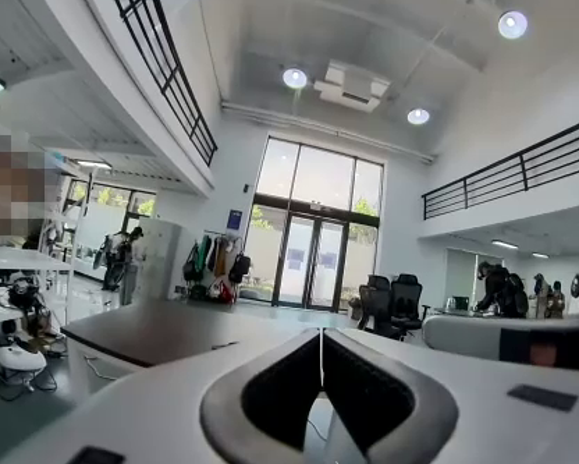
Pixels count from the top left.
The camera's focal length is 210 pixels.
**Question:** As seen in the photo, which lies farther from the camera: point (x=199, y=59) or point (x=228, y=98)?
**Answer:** Point (x=228, y=98).

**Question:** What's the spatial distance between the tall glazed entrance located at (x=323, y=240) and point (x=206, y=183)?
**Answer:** 3.28 m.

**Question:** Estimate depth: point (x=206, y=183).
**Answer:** 4.80 m.

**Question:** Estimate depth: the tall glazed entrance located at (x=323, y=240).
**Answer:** 5.62 m.

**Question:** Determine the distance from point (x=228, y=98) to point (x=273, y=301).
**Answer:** 5.48 m.

